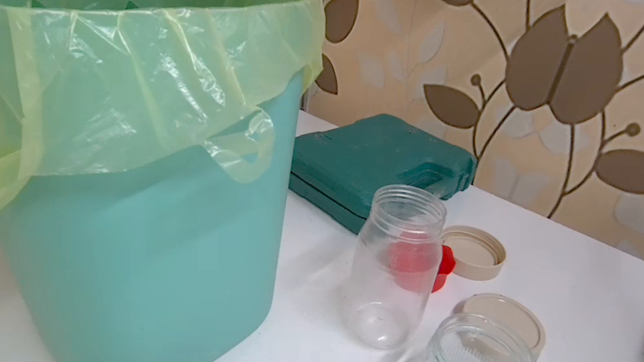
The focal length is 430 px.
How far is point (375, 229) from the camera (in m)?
0.352
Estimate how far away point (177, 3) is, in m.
0.373
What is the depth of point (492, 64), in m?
0.680
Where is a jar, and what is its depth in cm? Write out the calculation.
Pixel: (387, 288)
Endpoints: (369, 345), (418, 188)
Size in the image = √((418 − 369)² + (345 − 188)²) = 164 px
True size ≈ 14.1 cm
Distance = focal length × true size ÷ size in the image = 430 × 14.1 ÷ 164 = 37.0 cm
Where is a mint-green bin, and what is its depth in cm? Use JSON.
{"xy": [142, 253], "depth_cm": 24.9}
